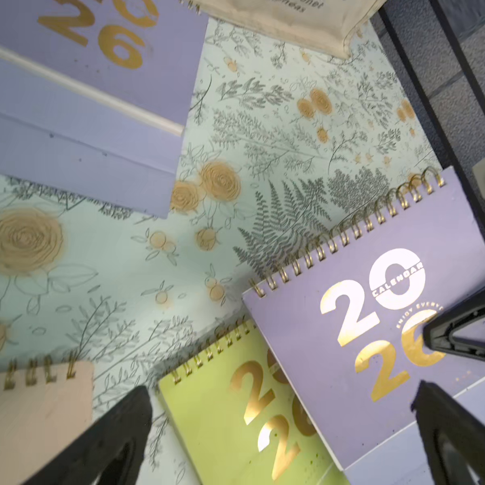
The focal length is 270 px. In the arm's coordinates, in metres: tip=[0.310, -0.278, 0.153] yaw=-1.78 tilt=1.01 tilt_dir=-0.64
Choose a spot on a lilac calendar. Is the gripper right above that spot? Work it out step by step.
Lilac calendar: pixel (340, 319)
Where the gripper would land: (186, 381)
Gap right in the image ≈ 0.070 m
Gap up in the image ≈ 0.034 m
Image right, in the arm's axes = (cos(yaw), sin(yaw)) = (cos(-1.78), sin(-1.78)) = (-0.208, -0.978)
Image up, in the arm's axes = (-sin(yaw), cos(yaw)) = (0.978, -0.208)
Move = gap right * image right + gap up * image up = 0.070 * (-0.208, -0.978) + 0.034 * (0.978, -0.208) = (0.019, -0.076) m
Goal = tip + move = (0.310, -0.278) + (0.019, -0.076) = (0.329, -0.354) m
Distance to move = sqrt(0.019^2 + (-0.076)^2) = 0.078 m
Lined up (within 0.02 m)? 0.078 >= 0.02, so no
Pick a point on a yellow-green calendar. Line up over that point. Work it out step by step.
Yellow-green calendar: pixel (241, 421)
Where the gripper would land: (186, 381)
Gap right in the image ≈ 0.044 m
Gap up in the image ≈ -0.026 m
Image right, in the arm's axes = (cos(yaw), sin(yaw)) = (cos(-1.78), sin(-1.78)) = (-0.208, -0.978)
Image up, in the arm's axes = (-sin(yaw), cos(yaw)) = (0.978, -0.208)
Move = gap right * image right + gap up * image up = 0.044 * (-0.208, -0.978) + (-0.026) * (0.978, -0.208) = (-0.035, -0.038) m
Goal = tip + move = (0.310, -0.278) + (-0.035, -0.038) = (0.275, -0.316) m
Distance to move = sqrt((-0.035)^2 + (-0.038)^2) = 0.052 m
Lined up before moving (within 0.02 m)? 0.052 >= 0.02, so no
